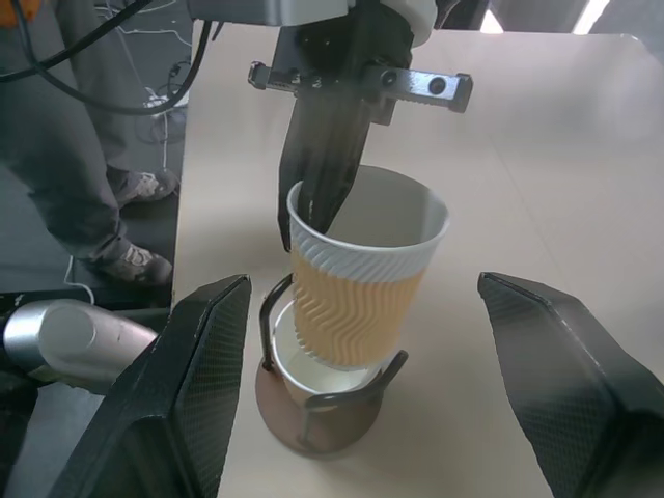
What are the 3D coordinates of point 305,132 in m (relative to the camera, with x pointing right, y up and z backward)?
(-0.010, 0.051, -0.177)

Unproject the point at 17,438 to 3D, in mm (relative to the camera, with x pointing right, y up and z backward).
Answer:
(-272, -164, -352)

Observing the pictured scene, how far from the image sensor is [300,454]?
0.995 feet

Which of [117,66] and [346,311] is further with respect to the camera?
[117,66]

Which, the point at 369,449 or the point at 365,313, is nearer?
the point at 365,313

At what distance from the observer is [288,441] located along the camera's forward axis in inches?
12.06

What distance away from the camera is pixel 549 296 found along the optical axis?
79 millimetres

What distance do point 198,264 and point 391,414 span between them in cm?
21.6

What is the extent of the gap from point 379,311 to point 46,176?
91.6 cm

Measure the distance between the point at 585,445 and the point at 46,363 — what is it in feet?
1.502

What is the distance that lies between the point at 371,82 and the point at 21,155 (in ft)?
2.919

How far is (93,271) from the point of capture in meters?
1.170

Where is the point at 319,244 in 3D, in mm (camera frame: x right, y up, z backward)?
(-4, 2, -166)

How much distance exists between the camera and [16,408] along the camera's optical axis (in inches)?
13.76

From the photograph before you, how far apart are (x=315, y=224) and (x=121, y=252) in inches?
44.30

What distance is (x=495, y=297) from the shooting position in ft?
0.315

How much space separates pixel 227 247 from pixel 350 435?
203mm

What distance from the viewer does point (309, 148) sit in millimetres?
177

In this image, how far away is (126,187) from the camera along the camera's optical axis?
1.280 metres

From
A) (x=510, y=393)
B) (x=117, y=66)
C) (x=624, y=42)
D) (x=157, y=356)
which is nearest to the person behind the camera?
(x=157, y=356)

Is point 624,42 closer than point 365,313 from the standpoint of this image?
No

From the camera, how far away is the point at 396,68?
0.500 feet

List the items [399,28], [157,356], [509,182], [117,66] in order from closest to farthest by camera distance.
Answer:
[157,356]
[399,28]
[509,182]
[117,66]
